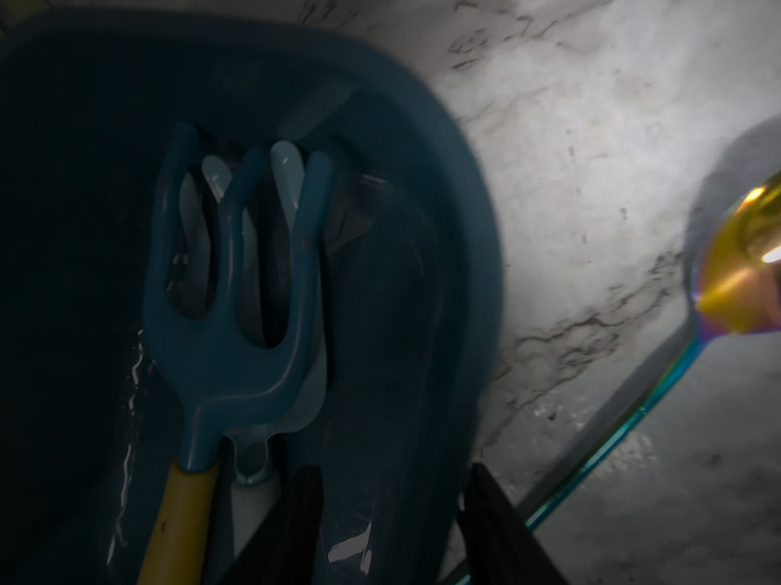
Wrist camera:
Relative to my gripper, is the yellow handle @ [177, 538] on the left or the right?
left
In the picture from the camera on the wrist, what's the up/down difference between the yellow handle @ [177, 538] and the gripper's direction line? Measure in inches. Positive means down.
1.7
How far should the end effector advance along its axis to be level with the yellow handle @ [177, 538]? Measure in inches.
0.5
